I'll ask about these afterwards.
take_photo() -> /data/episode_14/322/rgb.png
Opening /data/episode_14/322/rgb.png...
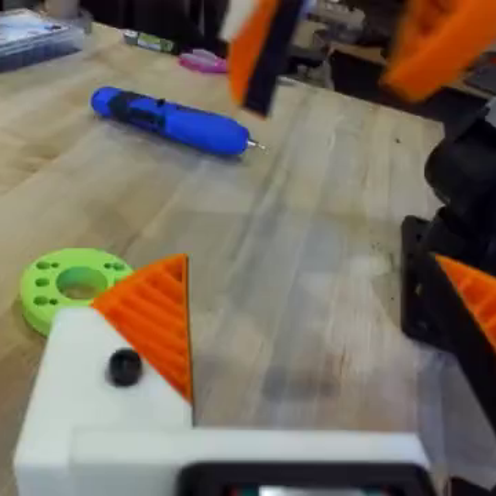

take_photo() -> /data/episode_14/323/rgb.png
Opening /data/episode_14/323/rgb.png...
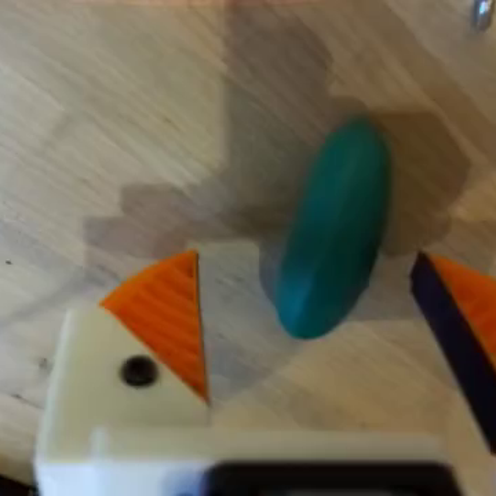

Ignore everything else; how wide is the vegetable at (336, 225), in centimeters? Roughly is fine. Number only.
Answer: 3
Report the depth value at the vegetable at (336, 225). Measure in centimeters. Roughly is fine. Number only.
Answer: 17
